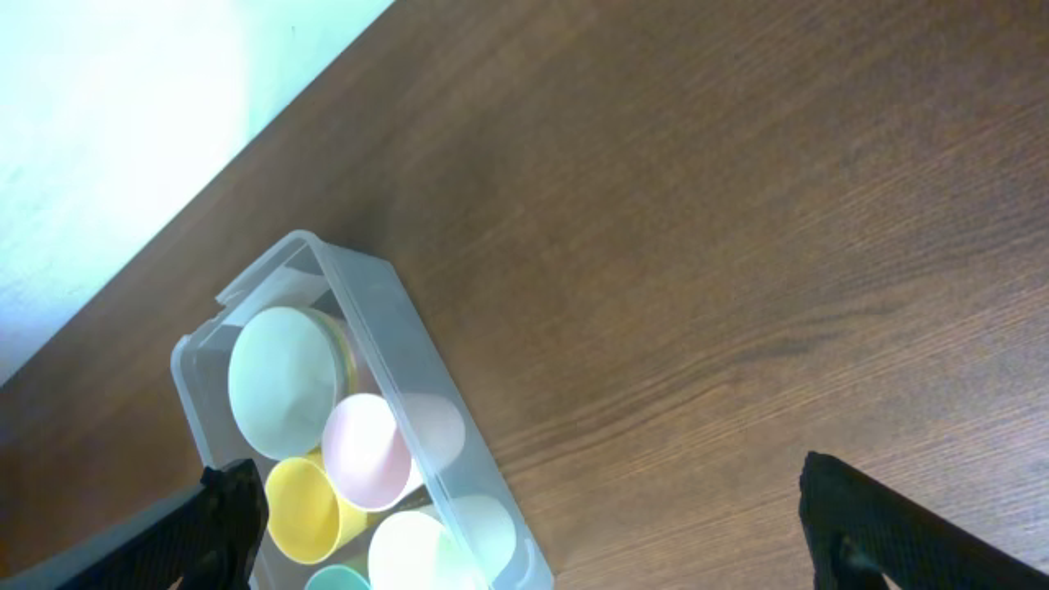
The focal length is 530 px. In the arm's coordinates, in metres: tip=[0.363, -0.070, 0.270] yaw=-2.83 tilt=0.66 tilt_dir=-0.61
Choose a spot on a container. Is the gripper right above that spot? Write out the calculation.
Container: pixel (390, 344)
Where the gripper would land: (704, 378)
Error right in the picture ≈ -0.206 m
Error up in the picture ≈ 0.021 m
Picture right, in the arm's axes = (cos(yaw), sin(yaw)) = (cos(-2.83), sin(-2.83)) = (-0.952, -0.307)
Picture up, in the arm's axes = (-sin(yaw), cos(yaw)) = (0.307, -0.952)
Move = error right × picture right + error up × picture up = -0.206 × (-0.952, -0.307) + 0.021 × (0.307, -0.952) = (0.203, 0.043) m
New position = tip + move = (0.363, -0.070) + (0.203, 0.043) = (0.566, -0.027) m
Distance to move = √(0.203² + 0.043²) = 0.208 m
Lined up (within 0.02 m)? 0.208 ≥ 0.02, so no
